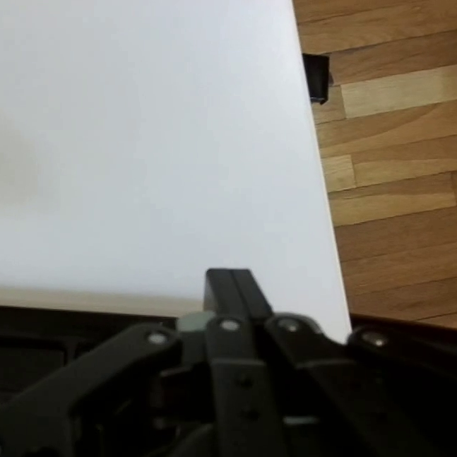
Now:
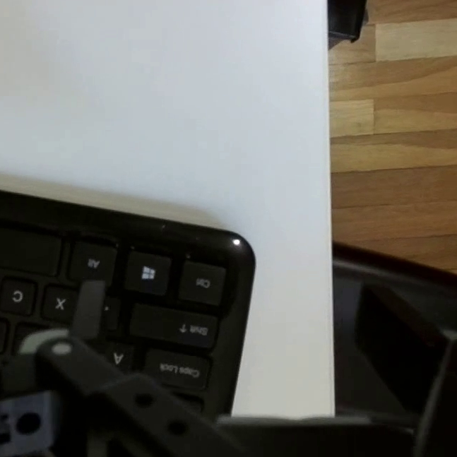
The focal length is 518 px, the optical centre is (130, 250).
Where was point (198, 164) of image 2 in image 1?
[199, 255]
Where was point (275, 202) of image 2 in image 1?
[285, 285]
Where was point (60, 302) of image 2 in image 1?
hidden
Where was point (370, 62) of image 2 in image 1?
[341, 120]
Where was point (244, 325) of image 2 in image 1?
hidden
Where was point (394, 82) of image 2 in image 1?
[367, 136]
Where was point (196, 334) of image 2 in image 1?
hidden
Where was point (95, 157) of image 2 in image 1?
[90, 259]
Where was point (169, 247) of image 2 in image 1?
hidden
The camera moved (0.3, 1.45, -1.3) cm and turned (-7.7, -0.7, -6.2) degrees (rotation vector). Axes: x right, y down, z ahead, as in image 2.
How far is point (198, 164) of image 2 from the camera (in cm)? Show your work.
In image 1: (199, 255)
Lens distortion: small
Corrected for the turn = (199, 255) rotated by (7.7, 0.7, 6.2) degrees = (209, 193)
Disparity in y = 193 - 164 = 29 px
Pixels from centre = 193 - 250 = -57 px
Depth = (focal length * move down - pixels from centre * move ahead) / disparity = (518 * 1.45 - (-57) * (-1.3)) / 29 = (751.1 - 74.1) / 29 = 677 / 29 = 23.3 cm
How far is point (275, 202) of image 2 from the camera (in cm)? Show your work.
In image 1: (285, 285)
Lens distortion: small
Corrected for the turn = (285, 285) rotated by (7.7, 0.7, 6.2) degrees = (291, 232)
Disparity in y = 232 - 202 = 30 px
Pixels from centre = 232 - 250 = -18 px
Depth = (focal length * move down - pixels from centre * move ahead) / disparity = (518 * 1.45 - (-18) * (-1.3)) / 30 = (751.1 - 23.4) / 30 = 727.7 / 30 = 24.3 cm
